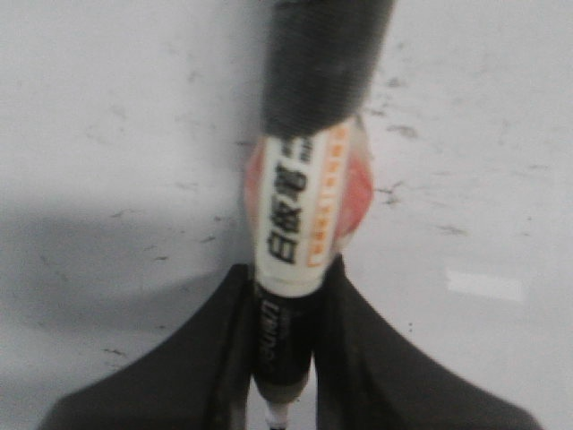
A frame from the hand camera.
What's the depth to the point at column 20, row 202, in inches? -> 4.7
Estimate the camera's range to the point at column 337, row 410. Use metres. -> 0.079
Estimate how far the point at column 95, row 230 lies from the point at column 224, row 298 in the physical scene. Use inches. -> 1.8
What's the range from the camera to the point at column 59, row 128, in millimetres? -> 108
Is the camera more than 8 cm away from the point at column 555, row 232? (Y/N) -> Y.
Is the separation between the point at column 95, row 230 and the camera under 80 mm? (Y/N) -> N.
